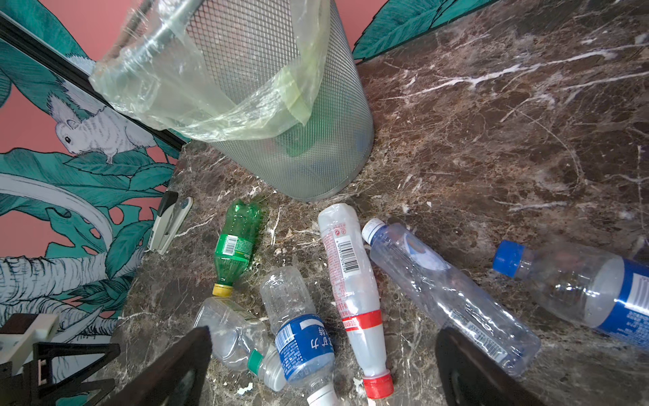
Question: Suppose the blue-labelled bottle at 589,285 and the green-label bottle at 233,251 were shifted, keeping their distances from the camera, so it looked straight through both. Which would be in front, the green-label bottle at 233,251 or the blue-labelled bottle at 589,285?
1: the blue-labelled bottle
2: the green-label bottle
Answer: 1

Question: Assuming the lens faces south, is the green-label bottle at 233,251 west or east of the blue-labelled bottle at 589,285?
1: east
2: west
Answer: 1

Question: In a depth visualization where nearer surfaces are drawn brighter, which would appear brighter, the blue-labelled bottle at 589,285 or the green-label bottle at 233,251?
1: the green-label bottle
2: the blue-labelled bottle
Answer: 2

Question: If I drag the green-label bottle at 233,251 straight away from the blue-labelled bottle at 589,285, which way does it move in the image, right or left?
1: left
2: right
Answer: 1

